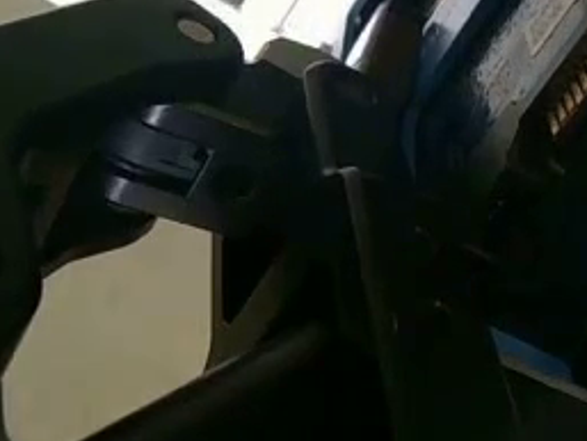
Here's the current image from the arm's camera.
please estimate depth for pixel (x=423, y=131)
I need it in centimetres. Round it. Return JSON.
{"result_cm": 14}
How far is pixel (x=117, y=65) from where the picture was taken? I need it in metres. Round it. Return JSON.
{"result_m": 0.10}
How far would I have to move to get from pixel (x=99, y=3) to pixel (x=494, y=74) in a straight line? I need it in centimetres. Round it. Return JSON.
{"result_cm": 5}
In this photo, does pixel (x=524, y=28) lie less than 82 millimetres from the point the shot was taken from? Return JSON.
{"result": false}
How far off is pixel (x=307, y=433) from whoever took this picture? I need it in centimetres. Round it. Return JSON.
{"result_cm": 8}
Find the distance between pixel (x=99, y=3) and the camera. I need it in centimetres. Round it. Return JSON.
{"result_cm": 11}
